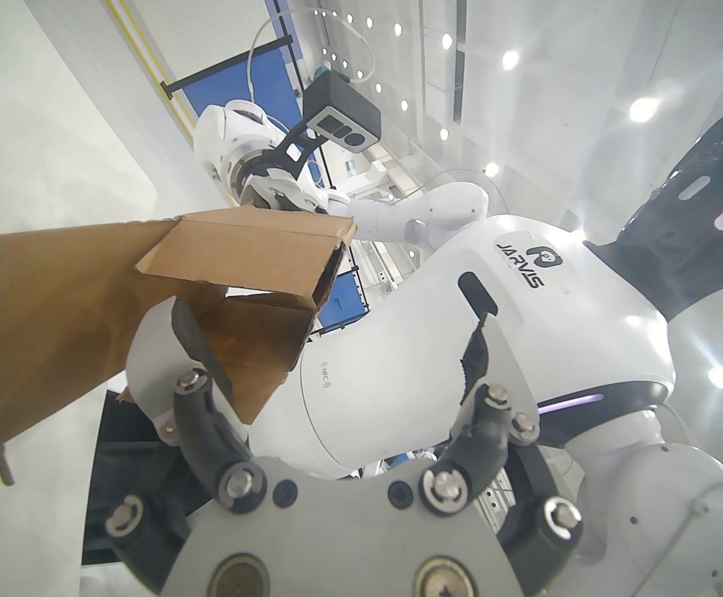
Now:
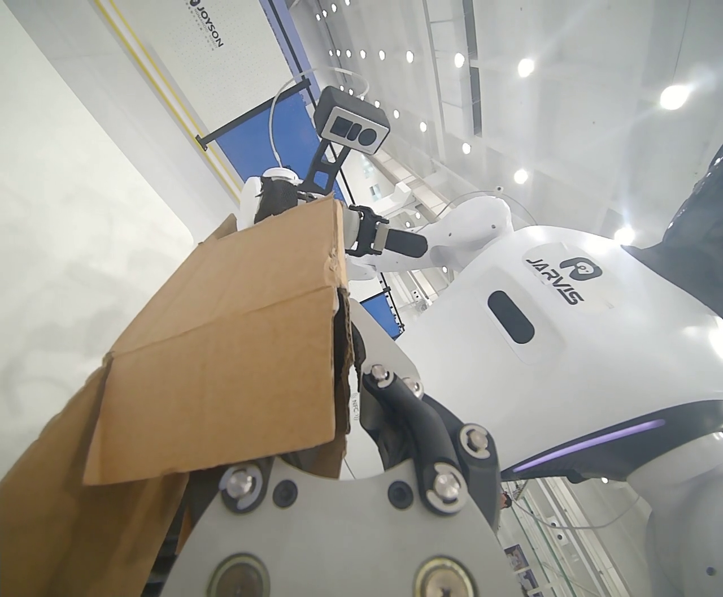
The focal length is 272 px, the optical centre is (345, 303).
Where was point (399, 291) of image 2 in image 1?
[366, 272]
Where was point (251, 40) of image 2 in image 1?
out of view
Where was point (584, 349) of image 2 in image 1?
[540, 328]
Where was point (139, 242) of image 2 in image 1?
[97, 192]
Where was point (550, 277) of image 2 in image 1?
[516, 262]
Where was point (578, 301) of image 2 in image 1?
[539, 285]
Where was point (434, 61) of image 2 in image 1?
[421, 38]
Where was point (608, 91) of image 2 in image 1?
[583, 95]
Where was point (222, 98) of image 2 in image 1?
[193, 44]
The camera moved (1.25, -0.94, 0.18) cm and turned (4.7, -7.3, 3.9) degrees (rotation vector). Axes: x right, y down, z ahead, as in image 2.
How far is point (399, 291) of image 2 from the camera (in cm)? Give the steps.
In image 1: (366, 272)
Lens distortion: small
With the camera's turn undone = (366, 272) rotated by (-4.7, 7.3, -3.9) degrees = (400, 292)
Disparity in x = 400 − 399 = 1 px, too small to triangulate
Estimated depth ≈ 519.2 cm
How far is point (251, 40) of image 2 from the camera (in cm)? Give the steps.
In image 1: out of view, so can't triangulate
Estimated depth ≈ 205.0 cm
